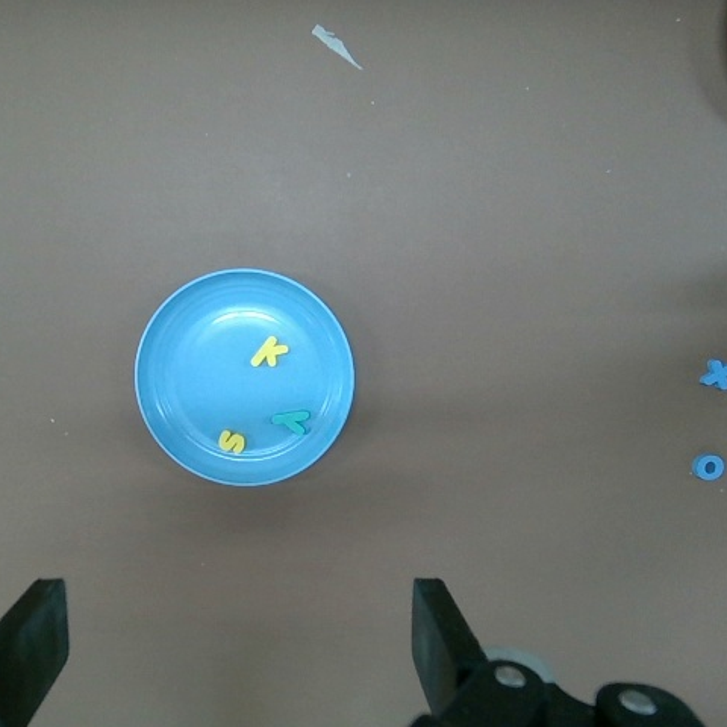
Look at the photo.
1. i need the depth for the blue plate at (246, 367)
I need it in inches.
21.4
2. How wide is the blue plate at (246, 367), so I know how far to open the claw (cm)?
19.7
